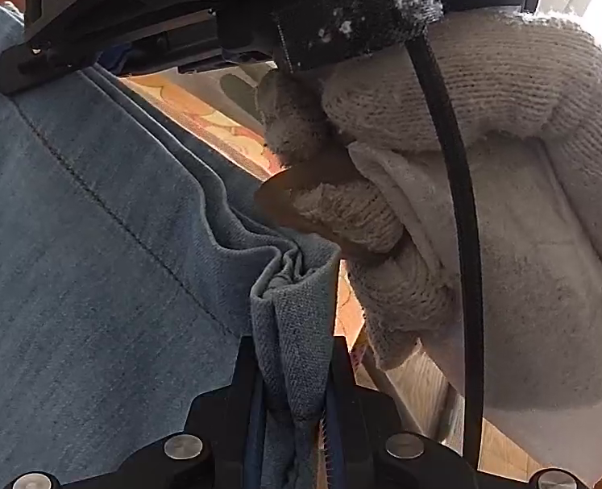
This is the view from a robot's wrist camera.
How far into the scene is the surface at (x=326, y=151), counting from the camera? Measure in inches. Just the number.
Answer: 4.6
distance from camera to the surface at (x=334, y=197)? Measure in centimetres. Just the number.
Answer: 11.4
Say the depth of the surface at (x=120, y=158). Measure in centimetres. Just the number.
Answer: 14.9
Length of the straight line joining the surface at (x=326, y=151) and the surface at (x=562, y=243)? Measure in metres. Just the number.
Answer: 0.059
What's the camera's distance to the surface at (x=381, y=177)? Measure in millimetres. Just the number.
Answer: 108
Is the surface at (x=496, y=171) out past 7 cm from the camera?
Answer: yes
